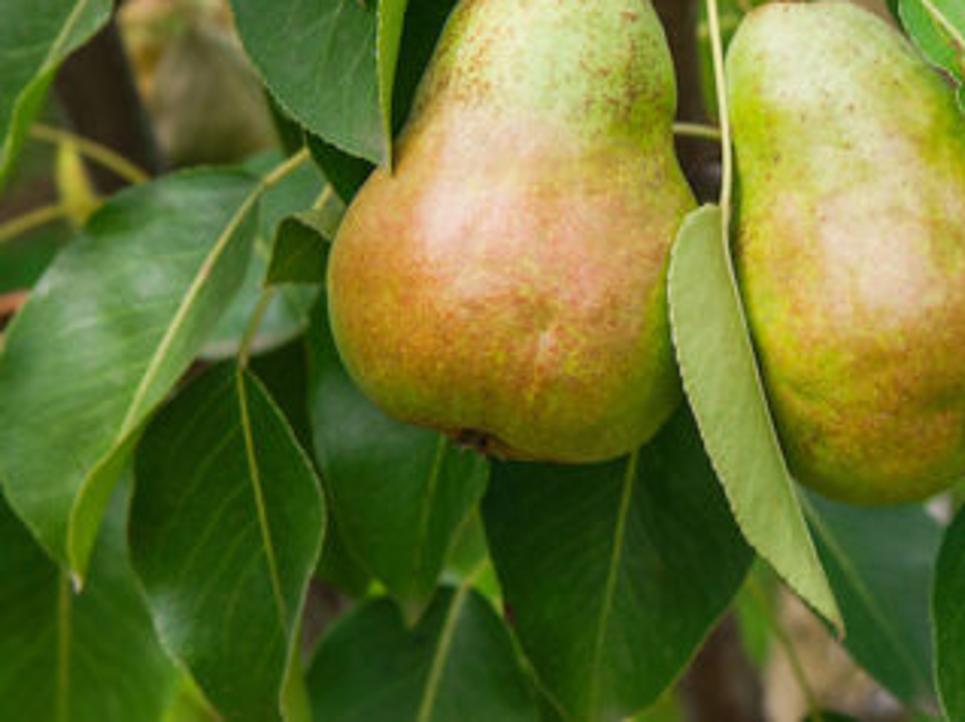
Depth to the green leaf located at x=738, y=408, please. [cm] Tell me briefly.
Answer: Roughly 48.8 cm.
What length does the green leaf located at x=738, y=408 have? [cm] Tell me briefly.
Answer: 8.0 cm end to end.
